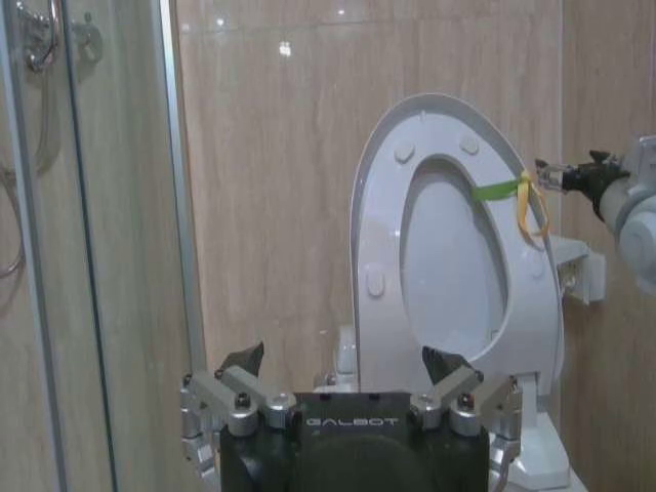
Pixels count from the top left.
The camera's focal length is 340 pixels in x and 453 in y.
what is distance of the lid at (374, 235) to the camera
I need it in inches. 24.4
Check if the surface at (416, 157) is closer to camera than the surface at (437, 43). Yes.
Let me check the distance from the lid at (374, 235) to the surface at (179, 242). I need it in inches. 22.6
The surface at (287, 293) is how far from the camera (inches)? 37.6
Checking: how far is the surface at (168, 434) from my camera right now (inches)? 34.4
Range to the surface at (534, 140) (inches)? 37.7
At what distance from the camera does the surface at (179, 242) appear (inches)? 35.8
Tell me if the surface at (16, 279) is beyond 20 inches from the camera. Yes.
